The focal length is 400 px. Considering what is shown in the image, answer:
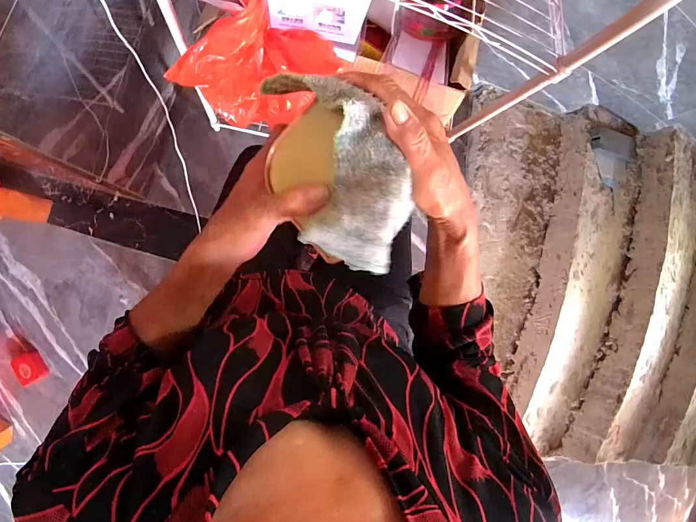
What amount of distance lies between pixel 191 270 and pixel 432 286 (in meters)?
0.221

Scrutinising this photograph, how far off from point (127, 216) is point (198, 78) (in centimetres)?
112.9

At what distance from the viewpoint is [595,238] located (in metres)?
1.111

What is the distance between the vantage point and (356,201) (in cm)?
26.8

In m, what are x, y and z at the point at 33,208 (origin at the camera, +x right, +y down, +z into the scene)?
(-0.887, -0.131, 0.883)

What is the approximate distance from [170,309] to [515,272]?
115.5 cm

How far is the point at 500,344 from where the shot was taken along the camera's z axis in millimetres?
1261

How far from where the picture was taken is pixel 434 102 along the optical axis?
54.0 centimetres

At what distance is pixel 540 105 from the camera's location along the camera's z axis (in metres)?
1.277

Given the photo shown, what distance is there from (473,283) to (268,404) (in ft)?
0.697

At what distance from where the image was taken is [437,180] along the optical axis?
272 millimetres

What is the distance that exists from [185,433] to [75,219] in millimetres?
1111

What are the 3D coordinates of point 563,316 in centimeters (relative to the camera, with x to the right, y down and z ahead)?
(68.7, 18.7, 112.9)

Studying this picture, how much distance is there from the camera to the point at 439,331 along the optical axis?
394 millimetres

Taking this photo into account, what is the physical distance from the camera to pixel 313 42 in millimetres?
480

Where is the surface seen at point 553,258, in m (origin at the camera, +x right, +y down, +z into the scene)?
(0.681, 0.009, 1.198)

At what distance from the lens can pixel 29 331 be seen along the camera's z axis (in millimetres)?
1005
